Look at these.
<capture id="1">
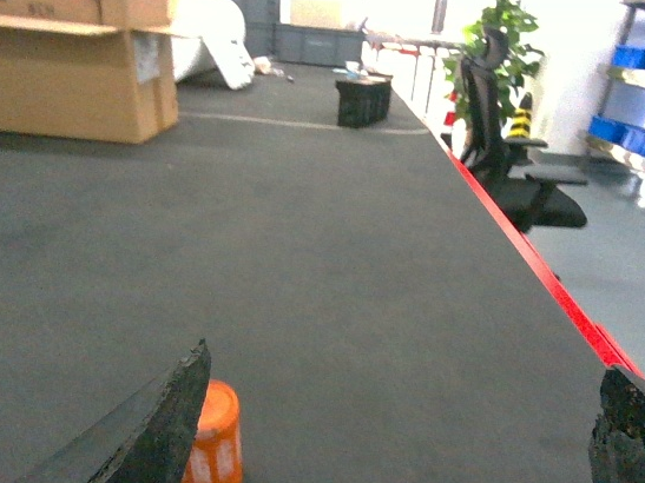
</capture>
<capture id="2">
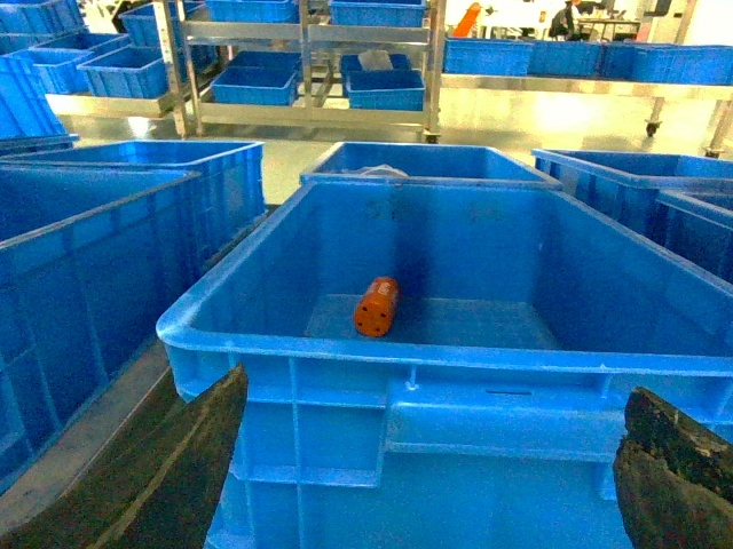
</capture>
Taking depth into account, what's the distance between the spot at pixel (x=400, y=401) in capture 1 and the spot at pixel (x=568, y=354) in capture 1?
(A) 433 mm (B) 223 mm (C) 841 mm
B
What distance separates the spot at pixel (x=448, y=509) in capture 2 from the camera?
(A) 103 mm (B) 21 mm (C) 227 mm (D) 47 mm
C
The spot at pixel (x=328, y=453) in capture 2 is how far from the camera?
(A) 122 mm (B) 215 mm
B
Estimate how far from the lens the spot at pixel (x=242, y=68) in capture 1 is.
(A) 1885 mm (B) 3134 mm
A
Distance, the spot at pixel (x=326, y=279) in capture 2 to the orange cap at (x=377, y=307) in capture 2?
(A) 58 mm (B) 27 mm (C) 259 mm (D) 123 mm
D
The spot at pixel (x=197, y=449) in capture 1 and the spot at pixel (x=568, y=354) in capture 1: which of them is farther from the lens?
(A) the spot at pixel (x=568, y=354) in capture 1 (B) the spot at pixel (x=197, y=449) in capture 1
A
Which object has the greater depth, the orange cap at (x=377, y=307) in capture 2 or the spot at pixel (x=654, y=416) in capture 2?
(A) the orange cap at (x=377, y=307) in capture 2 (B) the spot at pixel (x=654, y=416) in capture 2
A
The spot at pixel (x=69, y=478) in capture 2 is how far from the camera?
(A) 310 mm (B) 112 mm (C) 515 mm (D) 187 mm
A
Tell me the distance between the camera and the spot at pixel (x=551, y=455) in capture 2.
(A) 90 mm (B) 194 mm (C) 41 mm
B
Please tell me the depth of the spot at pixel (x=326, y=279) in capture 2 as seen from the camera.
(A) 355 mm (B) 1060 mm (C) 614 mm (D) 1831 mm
C
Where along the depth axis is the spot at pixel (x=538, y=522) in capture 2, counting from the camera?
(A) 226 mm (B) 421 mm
A
